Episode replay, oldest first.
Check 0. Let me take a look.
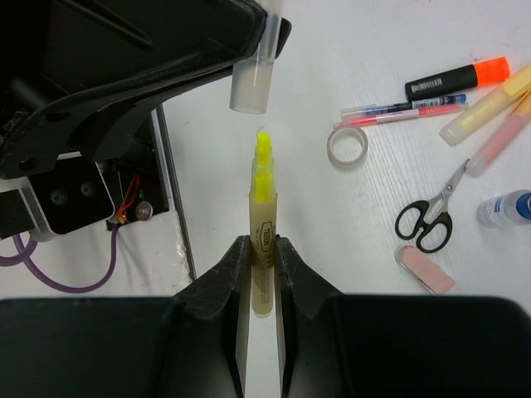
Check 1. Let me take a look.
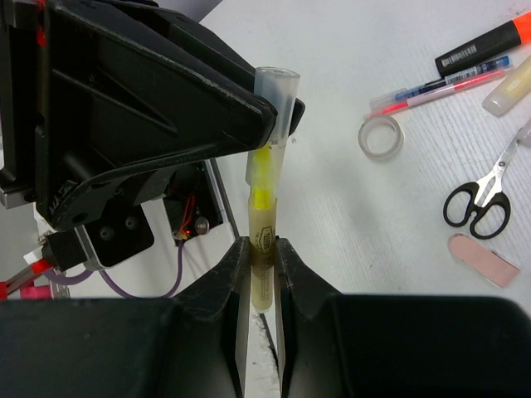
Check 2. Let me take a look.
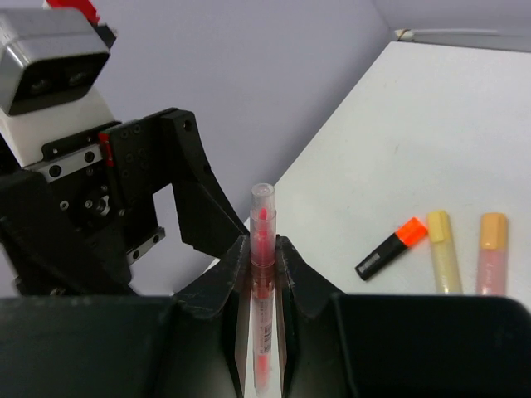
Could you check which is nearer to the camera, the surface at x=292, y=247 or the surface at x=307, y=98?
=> Should be the surface at x=292, y=247.
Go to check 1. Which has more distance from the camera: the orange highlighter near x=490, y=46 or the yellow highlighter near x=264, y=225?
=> The orange highlighter is the more distant one.
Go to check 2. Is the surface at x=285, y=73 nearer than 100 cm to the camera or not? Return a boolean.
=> true
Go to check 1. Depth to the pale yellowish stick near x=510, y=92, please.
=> Roughly 32.2 cm.
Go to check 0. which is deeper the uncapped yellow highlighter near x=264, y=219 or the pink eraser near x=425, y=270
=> The pink eraser.
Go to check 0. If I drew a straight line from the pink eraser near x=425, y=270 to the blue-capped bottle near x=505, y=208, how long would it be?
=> That's roughly 9.6 cm.
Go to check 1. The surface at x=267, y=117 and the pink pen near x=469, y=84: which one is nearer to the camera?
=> Going with the surface at x=267, y=117.
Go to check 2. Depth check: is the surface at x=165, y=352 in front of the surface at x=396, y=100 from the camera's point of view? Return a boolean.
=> true
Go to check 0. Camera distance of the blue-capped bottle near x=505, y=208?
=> Roughly 29.0 cm.
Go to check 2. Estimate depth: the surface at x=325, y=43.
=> Roughly 61.8 cm from the viewpoint.
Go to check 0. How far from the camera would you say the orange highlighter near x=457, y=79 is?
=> About 36.9 cm.
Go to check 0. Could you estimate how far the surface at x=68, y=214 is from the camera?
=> The depth is 18.2 cm.
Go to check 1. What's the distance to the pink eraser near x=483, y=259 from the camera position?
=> Its depth is about 30.8 cm.
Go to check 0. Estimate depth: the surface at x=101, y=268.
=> 50.6 cm from the camera.
